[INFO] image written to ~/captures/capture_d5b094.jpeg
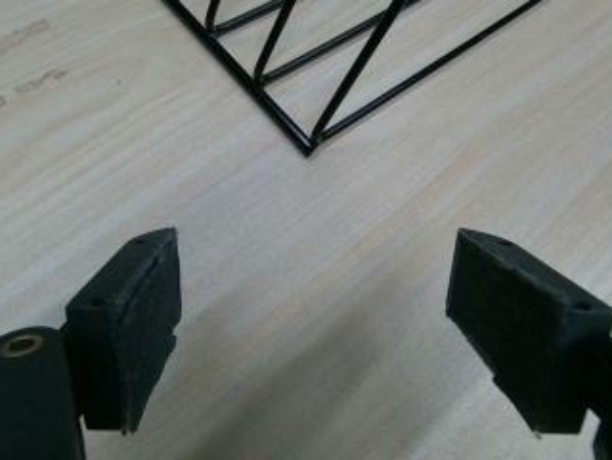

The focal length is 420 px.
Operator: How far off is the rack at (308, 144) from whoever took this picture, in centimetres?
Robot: 14.8
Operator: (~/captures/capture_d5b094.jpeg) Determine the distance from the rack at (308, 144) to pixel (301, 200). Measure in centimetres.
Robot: 2.1
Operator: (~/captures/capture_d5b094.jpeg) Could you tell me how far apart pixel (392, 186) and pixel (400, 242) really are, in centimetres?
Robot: 2.1
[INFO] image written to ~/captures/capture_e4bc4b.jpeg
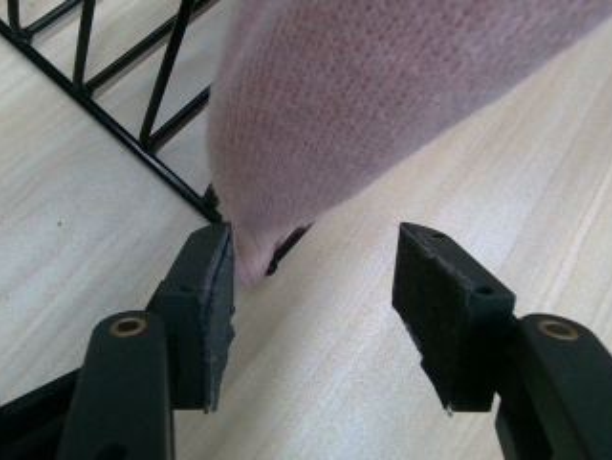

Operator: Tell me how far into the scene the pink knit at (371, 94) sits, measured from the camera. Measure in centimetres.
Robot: 6.6
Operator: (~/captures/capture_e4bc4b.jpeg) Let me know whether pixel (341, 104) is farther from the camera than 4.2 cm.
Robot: Yes
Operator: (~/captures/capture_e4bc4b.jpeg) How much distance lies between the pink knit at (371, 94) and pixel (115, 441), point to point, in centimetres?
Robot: 5.9
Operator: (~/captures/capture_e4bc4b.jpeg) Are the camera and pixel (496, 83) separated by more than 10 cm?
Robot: No
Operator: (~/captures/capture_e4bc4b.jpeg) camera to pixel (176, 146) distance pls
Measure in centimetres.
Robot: 15.6
